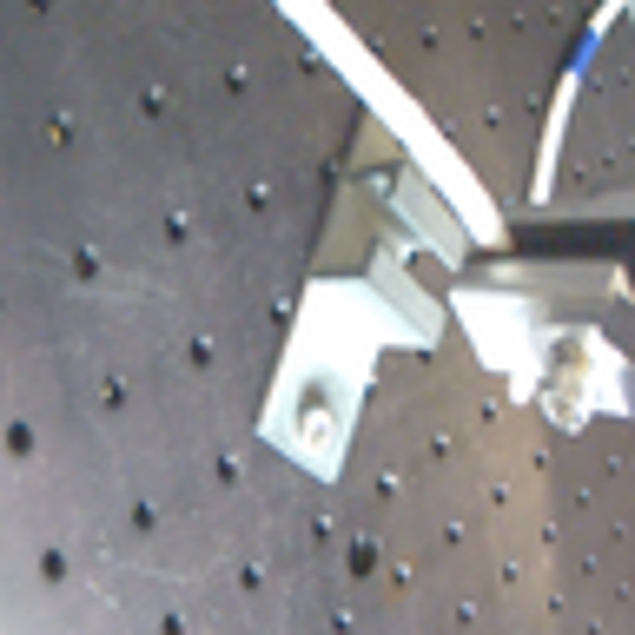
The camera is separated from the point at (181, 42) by 6.7 inches.
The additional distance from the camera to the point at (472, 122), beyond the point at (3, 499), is 3.3 inches.
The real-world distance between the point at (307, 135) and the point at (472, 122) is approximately 2.7 inches.
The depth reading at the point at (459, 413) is 8.9 inches.
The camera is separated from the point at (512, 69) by 9.5 inches.
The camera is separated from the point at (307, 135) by 7.5 inches.
